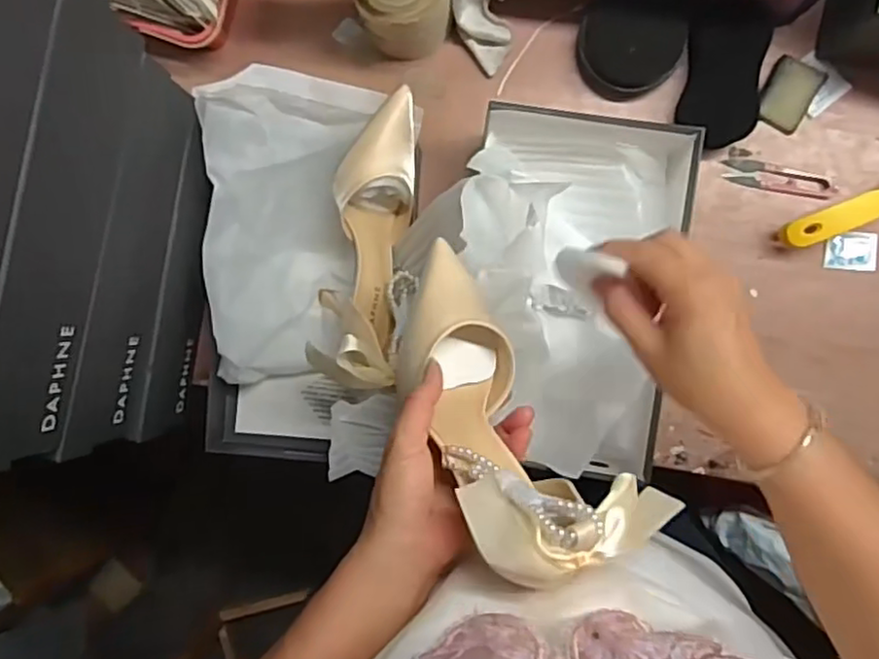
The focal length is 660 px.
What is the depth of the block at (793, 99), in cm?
61.1
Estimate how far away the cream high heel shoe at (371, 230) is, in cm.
58.0
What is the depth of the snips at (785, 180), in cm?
61.5
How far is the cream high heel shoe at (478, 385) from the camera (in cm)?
43.4
